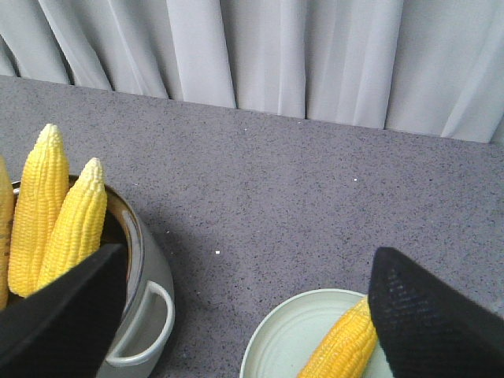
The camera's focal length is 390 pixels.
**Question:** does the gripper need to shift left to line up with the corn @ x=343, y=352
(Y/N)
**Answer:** N

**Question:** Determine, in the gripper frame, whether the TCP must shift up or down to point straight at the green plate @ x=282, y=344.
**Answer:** down

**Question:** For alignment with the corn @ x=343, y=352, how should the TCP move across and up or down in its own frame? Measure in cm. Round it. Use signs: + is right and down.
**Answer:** (9, 22)

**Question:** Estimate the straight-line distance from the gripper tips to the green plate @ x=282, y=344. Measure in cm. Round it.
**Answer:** 34

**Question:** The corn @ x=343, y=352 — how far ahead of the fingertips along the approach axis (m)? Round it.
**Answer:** 0.19

